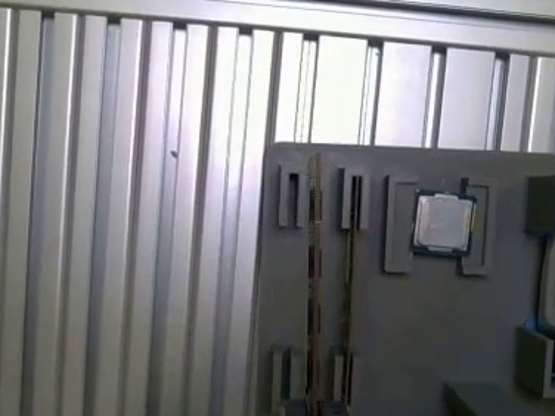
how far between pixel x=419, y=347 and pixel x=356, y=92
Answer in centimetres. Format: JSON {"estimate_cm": 16.1}
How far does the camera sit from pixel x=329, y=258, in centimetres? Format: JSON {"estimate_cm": 35.1}
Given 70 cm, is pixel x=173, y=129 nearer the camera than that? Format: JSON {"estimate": true}
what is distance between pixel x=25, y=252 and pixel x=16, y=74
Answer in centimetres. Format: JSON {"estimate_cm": 10.8}
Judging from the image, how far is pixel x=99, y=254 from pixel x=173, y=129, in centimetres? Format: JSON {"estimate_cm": 8.9}
